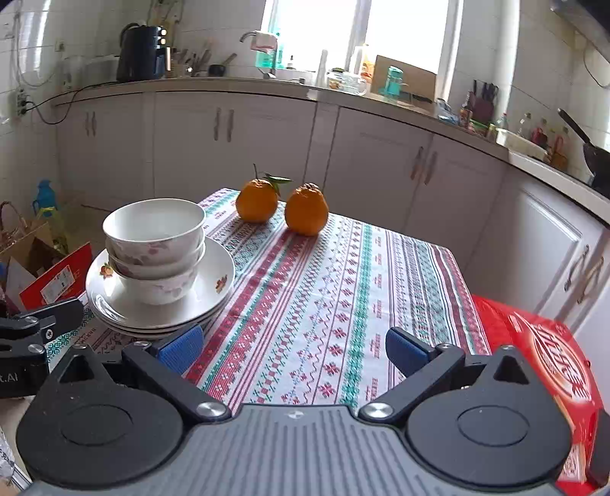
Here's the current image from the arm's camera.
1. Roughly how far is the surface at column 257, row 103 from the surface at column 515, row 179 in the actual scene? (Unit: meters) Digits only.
1.096
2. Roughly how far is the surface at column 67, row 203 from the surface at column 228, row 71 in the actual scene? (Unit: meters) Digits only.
1.264
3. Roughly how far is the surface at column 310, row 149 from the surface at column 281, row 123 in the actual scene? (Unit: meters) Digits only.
0.163
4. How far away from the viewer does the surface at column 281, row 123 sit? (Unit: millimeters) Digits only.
1045
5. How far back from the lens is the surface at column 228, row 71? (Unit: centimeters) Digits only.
135.3
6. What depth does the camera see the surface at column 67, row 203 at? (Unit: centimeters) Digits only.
130.8
